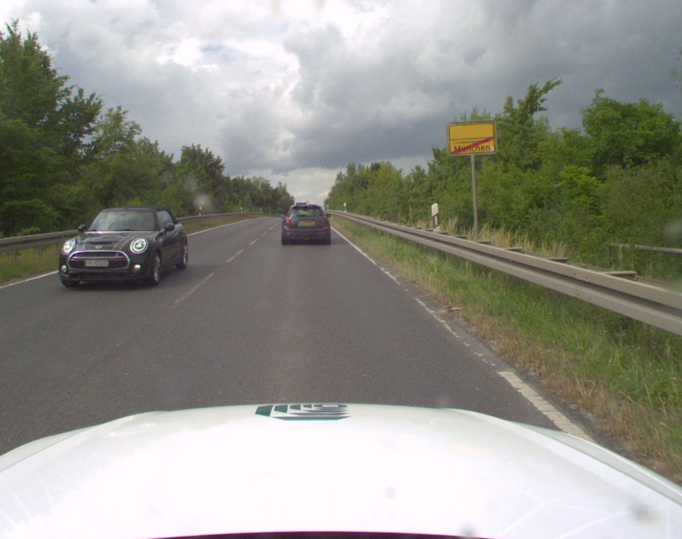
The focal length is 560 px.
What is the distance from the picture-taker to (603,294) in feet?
16.9

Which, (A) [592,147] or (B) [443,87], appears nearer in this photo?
(B) [443,87]

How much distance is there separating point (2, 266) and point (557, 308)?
1126 cm

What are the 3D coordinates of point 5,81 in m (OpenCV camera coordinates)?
(-11.67, -6.40, 17.83)

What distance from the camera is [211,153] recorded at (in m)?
61.3

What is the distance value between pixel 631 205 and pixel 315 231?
12291 mm

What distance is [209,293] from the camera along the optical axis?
9.11m

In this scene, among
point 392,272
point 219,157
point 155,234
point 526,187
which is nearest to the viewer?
point 155,234

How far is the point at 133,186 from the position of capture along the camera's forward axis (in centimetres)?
3399

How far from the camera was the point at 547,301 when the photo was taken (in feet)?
21.8

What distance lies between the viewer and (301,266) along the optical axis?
12735mm

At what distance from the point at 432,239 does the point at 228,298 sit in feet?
14.6

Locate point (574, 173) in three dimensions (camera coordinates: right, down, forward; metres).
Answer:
(5.51, -2.31, 13.70)

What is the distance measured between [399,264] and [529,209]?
4517mm

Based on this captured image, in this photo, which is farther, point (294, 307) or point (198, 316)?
point (294, 307)

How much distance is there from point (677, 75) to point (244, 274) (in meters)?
14.1

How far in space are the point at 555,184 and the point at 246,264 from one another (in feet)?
25.9

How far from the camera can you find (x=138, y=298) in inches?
337

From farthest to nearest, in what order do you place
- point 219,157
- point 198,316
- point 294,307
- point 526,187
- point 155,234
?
point 219,157, point 526,187, point 155,234, point 294,307, point 198,316

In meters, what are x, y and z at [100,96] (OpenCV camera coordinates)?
(-11.09, -7.82, 24.15)

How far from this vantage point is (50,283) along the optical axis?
10234 millimetres

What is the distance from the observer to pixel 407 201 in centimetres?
2851

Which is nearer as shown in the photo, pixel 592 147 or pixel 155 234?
pixel 155 234
